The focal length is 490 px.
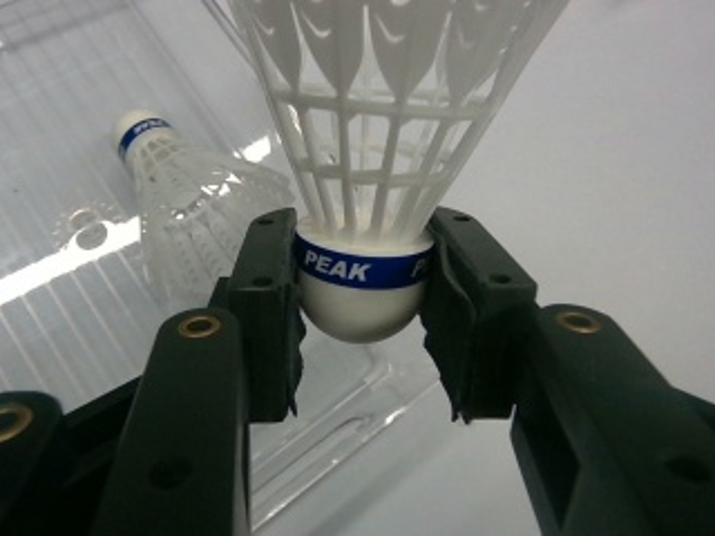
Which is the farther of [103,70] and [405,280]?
[103,70]

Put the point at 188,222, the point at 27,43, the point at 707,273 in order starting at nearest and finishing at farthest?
the point at 188,222 → the point at 27,43 → the point at 707,273

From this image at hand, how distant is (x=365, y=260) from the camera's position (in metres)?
0.088

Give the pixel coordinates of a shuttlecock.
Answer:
(378, 146)

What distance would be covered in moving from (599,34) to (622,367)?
1.041 feet

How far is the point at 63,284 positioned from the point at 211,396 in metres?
0.172

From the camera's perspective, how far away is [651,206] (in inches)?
11.18

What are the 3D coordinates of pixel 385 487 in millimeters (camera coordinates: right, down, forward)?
(12, 94, 207)

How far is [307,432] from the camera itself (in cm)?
20.4

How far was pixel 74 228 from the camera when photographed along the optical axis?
0.204m

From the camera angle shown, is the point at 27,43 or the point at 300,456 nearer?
the point at 300,456

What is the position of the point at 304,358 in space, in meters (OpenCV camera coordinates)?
(-0.023, 0.040, 0.213)

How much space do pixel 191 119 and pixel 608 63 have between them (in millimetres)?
255

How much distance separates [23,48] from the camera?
221mm

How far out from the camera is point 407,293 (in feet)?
0.306

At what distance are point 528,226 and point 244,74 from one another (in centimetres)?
16.7

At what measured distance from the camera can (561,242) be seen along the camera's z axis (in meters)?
0.263

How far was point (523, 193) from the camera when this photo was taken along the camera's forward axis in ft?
0.872
